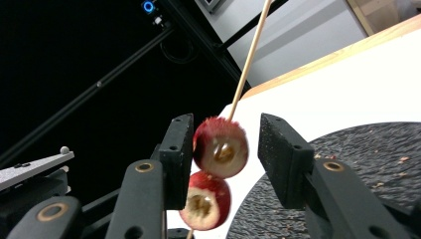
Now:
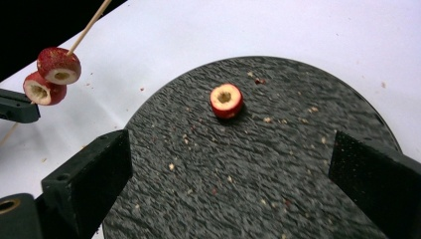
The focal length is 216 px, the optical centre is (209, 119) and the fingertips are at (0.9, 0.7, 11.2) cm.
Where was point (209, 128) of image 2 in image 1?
[303, 222]
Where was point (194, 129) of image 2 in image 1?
[289, 229]
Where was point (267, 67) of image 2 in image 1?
[330, 143]
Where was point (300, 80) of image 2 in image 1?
[369, 140]
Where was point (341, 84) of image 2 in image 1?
[412, 124]
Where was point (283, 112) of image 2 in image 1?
[372, 175]
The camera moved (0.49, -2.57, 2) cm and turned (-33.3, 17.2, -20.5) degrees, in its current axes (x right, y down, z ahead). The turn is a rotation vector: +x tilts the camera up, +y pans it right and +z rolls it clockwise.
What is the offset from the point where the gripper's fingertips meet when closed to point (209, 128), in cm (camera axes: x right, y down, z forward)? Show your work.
Same point in image 1: (303, 222)
Lens distortion: small
Without the rotation = (303, 222) rotated by (33.3, -17.2, 20.5) degrees = (213, 100)
Disparity in y = 100 - 128 = -28 px
Pixels from centre = 100 - 119 = -19 px
Depth = (focal length * move down - pixels from centre * move ahead) / disparity = (216 * (-2.57) - (-19) * 2) / (-28) = (-555.12 - (-38)) / (-28) = -517.12 / (-28) = 18.5 cm
Right of the camera = (x - centre x) * depth / focal length = (209 - 209) * 18.5 / 216 = 0.0 cm
Down from the camera = (y - centre y) * depth / focal length = (128 - 119) * 18.5 / 216 = 0.8 cm
Offset = (right, down, depth) - fingertips = (0.0, 0.8, 18.5) - (0.9, 0.7, 11.2) = (-0.9, 0.1, 7.3) cm
Between the fingers? no
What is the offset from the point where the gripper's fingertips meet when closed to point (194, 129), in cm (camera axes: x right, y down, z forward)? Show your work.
Same point in image 1: (289, 229)
Lens distortion: small
Without the rotation = (289, 229) rotated by (33.3, -17.2, 20.5) degrees = (200, 102)
Disparity in y = 102 - 129 = -27 px
Pixels from centre = 102 - 119 = -17 px
Depth = (focal length * move down - pixels from centre * move ahead) / disparity = (216 * (-2.57) - (-17) * 2) / (-27) = (-555.12 - (-34)) / (-27) = -521.12 / (-27) = 19.3 cm
Right of the camera = (x - centre x) * depth / focal length = (194 - 209) * 19.3 / 216 = -1.3 cm
Down from the camera = (y - centre y) * depth / focal length = (129 - 119) * 19.3 / 216 = 0.9 cm
Offset = (right, down, depth) - fingertips = (-1.3, 0.9, 19.3) - (0.9, 0.7, 11.2) = (-2.2, 0.2, 8.1) cm
Between the fingers? no
